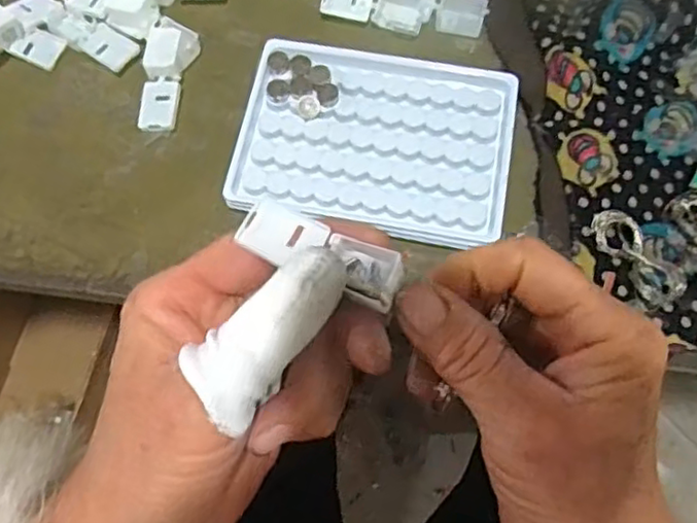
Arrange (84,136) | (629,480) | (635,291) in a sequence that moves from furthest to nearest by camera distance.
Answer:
(84,136) → (635,291) → (629,480)

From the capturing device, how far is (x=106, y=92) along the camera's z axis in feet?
1.178

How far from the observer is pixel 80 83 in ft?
1.187

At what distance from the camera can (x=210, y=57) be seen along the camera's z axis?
369mm

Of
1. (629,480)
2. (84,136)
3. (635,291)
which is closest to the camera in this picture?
(629,480)

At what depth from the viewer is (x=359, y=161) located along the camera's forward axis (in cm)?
32.8

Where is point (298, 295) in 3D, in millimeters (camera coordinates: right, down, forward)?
(-15, 10, 206)

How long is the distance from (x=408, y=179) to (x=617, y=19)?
0.473ft

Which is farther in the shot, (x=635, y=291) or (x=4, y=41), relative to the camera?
(x=4, y=41)

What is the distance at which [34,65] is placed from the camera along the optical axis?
0.366 m

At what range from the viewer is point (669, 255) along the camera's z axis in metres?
0.315

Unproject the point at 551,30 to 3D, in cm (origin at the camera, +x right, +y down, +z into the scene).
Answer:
(10.6, -12.1, 35.2)

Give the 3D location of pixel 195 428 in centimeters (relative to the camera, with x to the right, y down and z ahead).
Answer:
(-4.5, 4.9, 19.9)

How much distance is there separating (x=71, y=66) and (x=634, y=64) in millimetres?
301

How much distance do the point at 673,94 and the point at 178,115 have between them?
0.256 m

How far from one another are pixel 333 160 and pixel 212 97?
0.080 metres

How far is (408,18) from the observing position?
0.365m

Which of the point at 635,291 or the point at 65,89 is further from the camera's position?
the point at 65,89

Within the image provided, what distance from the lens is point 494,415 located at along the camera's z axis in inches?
8.03

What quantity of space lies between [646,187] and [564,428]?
0.177 m

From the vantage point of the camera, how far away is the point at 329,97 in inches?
13.18

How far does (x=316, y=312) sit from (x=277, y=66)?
0.588 feet

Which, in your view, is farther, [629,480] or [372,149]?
[372,149]
